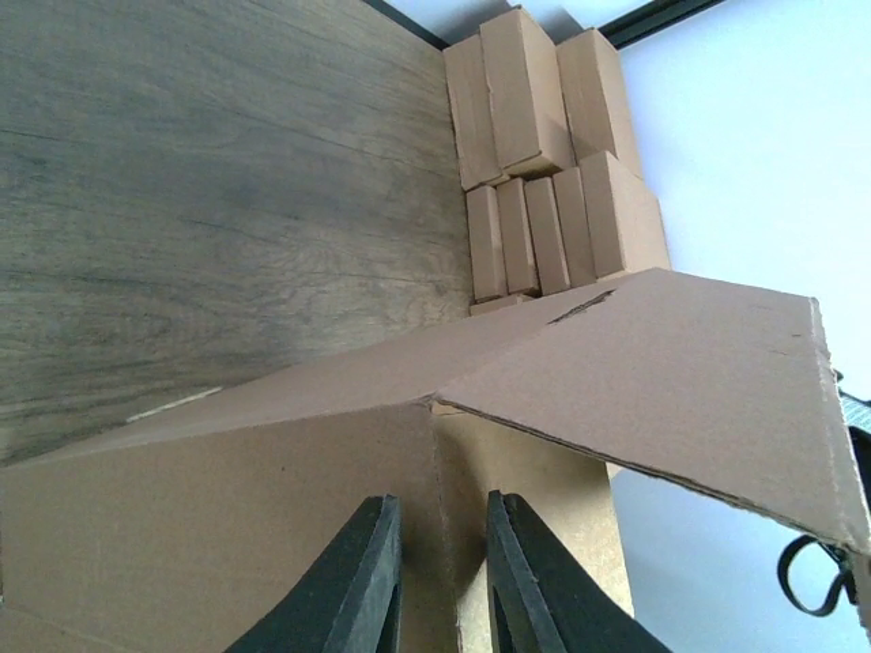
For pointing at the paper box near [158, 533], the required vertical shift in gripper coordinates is down.
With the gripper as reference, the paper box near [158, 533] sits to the left.
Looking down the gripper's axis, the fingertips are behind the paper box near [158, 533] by 3.7 centimetres.
